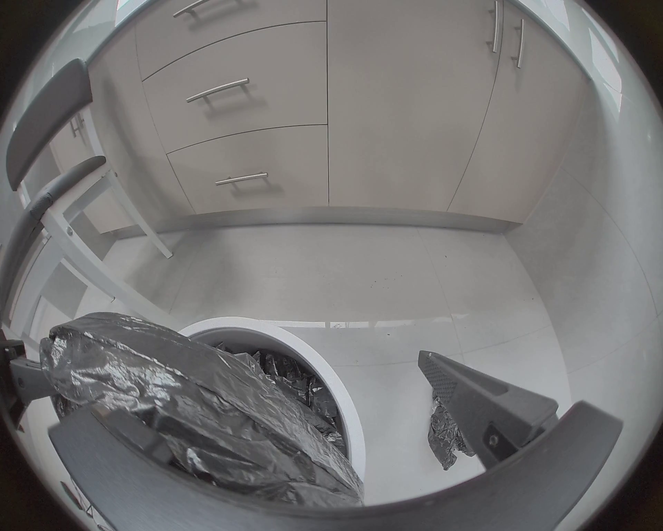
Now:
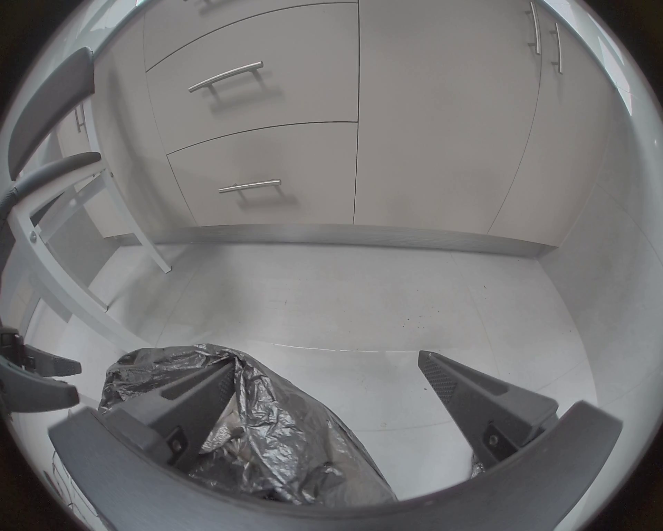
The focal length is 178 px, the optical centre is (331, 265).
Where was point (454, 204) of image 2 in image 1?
[414, 187]
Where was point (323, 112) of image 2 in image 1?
[299, 117]
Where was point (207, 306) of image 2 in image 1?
[210, 281]
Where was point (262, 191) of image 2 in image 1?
[253, 182]
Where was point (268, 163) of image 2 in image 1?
[256, 159]
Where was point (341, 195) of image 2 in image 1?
[318, 182]
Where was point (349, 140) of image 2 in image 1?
[321, 139]
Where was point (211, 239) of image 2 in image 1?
[207, 225]
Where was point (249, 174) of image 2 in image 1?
[240, 169]
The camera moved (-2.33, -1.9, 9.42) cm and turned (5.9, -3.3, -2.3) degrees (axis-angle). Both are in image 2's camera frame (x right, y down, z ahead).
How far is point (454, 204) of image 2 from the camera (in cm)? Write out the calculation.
Match in image 1: (414, 187)
Lens distortion: too large to triangulate
Estimated depth ~ 34.9 cm
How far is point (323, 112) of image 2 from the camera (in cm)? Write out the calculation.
Match in image 1: (299, 117)
Lens distortion: too large to triangulate
Estimated depth ~ 25.0 cm
